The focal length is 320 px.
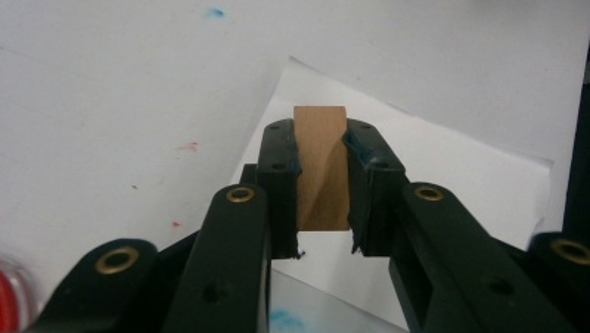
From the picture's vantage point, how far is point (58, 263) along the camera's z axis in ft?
0.53

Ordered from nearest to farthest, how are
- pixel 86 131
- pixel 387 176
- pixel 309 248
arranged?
pixel 387 176
pixel 309 248
pixel 86 131

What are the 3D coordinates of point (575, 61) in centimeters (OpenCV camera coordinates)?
(16.7, -6.3, 18.6)

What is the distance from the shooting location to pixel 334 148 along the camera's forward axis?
0.309 ft

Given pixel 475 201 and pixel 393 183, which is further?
pixel 475 201

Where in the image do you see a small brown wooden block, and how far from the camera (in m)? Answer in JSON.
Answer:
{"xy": [322, 165], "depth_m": 0.093}

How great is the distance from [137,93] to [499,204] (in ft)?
0.69

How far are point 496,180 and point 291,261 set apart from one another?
11.5cm

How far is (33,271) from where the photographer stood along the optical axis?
16.0 centimetres

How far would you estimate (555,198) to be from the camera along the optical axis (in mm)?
161

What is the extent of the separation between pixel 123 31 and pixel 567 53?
27.6 cm

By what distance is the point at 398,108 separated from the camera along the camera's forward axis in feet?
0.59

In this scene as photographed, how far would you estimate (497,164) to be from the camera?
6.63 inches

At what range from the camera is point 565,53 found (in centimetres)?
18.8

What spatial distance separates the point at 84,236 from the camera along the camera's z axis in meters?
0.17

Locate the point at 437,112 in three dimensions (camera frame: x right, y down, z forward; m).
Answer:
(0.081, -0.030, 0.179)

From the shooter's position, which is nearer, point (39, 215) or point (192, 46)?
point (39, 215)

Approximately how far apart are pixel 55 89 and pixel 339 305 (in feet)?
0.68
